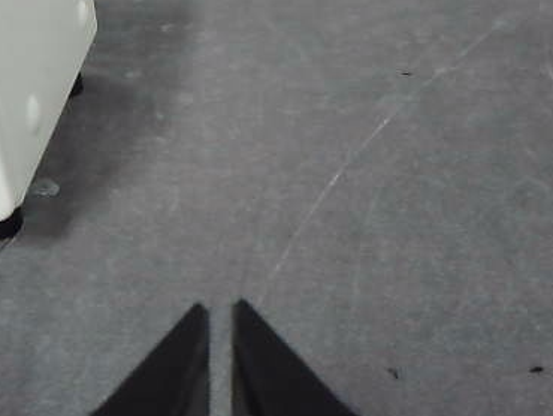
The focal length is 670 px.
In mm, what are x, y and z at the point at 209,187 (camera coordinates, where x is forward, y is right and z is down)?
(350, -35, -10)

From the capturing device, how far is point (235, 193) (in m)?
0.346

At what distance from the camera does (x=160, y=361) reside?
0.097 m

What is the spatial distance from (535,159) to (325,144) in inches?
4.36

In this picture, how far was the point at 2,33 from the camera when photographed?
0.866 ft

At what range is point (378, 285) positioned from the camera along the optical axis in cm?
29.7

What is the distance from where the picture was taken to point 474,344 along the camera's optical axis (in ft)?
0.893

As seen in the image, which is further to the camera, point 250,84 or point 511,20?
point 511,20

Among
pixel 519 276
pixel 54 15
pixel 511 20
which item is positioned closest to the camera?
pixel 519 276

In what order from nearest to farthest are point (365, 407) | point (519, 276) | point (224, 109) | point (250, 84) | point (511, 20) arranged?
1. point (365, 407)
2. point (519, 276)
3. point (224, 109)
4. point (250, 84)
5. point (511, 20)

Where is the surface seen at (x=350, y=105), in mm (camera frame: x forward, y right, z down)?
(420, 46, -64)

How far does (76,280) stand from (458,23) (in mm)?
361

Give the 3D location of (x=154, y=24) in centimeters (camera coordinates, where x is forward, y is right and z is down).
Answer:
(52.2, -9.7, -14.6)

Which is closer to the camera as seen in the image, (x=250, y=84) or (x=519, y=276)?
(x=519, y=276)

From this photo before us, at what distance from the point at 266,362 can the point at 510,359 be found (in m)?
0.194

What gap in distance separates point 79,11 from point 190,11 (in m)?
0.172

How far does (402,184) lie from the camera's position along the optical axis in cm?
35.4

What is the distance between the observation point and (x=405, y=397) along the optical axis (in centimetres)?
25.2

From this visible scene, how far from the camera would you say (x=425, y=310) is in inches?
11.23

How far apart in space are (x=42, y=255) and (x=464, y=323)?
0.610 feet

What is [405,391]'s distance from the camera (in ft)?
0.833

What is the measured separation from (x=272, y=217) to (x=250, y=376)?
0.238 meters

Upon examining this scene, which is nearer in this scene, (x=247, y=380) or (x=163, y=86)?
(x=247, y=380)
